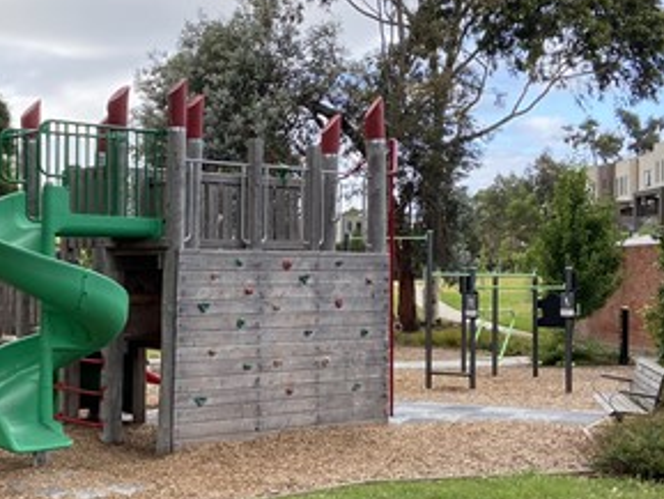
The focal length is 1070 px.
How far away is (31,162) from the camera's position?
1020cm

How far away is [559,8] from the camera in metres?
24.8

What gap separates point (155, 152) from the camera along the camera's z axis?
34.6 feet

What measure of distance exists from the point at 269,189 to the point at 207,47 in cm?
1524

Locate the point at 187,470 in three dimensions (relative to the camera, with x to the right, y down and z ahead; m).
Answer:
(-1.25, 1.91, 9.17)

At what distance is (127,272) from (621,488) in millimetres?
5250

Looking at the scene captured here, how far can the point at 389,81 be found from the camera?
26.2 metres

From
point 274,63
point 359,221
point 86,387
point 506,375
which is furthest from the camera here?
point 274,63

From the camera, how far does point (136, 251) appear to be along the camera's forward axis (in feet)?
34.5

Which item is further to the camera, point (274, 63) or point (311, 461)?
point (274, 63)

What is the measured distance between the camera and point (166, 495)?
8.15 meters

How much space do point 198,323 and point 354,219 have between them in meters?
4.71

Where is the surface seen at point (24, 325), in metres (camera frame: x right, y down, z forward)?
(-3.96, 0.98, 13.43)

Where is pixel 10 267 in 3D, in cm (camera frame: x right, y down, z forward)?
(-267, 15, 868)

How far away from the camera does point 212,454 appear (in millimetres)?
9835

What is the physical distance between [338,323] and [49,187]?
12.1 ft

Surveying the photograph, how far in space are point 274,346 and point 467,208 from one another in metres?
17.9

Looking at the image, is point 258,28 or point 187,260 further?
point 258,28

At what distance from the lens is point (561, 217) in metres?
22.9

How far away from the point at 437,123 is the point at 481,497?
1867cm

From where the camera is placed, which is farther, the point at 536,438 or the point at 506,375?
the point at 506,375

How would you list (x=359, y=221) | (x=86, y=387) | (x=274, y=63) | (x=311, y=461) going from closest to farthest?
1. (x=311, y=461)
2. (x=86, y=387)
3. (x=359, y=221)
4. (x=274, y=63)

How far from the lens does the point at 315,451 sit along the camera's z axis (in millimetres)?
10307
